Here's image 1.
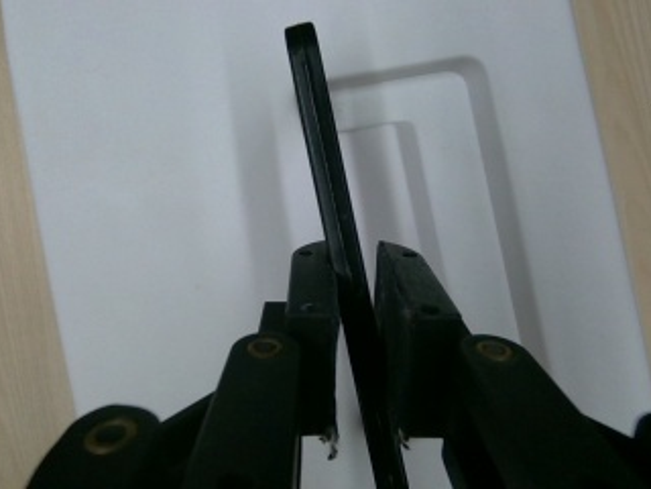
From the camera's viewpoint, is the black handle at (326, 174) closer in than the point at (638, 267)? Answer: Yes
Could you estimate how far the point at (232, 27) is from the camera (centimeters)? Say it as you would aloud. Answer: Thirteen centimetres
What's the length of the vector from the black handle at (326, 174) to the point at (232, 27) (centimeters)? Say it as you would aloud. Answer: Seven centimetres
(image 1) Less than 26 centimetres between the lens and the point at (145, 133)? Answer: Yes
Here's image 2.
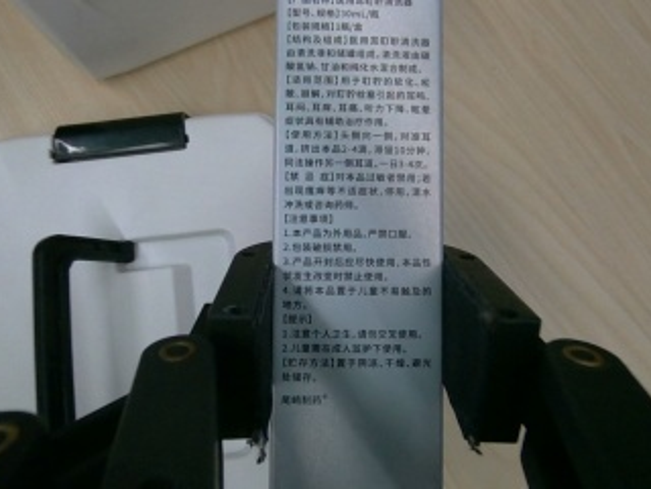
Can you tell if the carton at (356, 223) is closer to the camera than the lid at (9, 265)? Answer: Yes
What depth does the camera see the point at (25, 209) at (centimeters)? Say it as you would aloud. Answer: Twenty-one centimetres
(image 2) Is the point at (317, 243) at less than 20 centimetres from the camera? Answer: Yes
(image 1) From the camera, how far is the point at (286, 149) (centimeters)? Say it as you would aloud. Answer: Twelve centimetres
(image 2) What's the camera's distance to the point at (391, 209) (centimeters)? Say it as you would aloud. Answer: Eight centimetres
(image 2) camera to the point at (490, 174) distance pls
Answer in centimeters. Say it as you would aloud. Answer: Twenty-six centimetres
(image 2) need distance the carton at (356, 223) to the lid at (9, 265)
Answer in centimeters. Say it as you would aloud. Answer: Twenty-one centimetres
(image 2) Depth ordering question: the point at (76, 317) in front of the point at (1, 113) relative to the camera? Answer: Yes
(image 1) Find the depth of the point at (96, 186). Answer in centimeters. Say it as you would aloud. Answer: Twelve centimetres
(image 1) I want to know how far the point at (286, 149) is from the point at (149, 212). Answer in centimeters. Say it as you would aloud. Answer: Four centimetres
